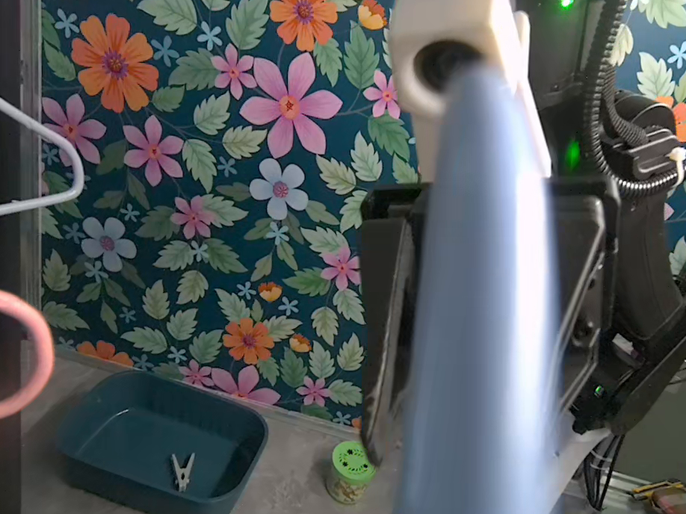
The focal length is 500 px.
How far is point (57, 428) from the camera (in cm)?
70.1
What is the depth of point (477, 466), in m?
0.06
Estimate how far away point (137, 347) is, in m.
0.90
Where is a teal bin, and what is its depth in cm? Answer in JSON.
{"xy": [143, 416], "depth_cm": 75.3}
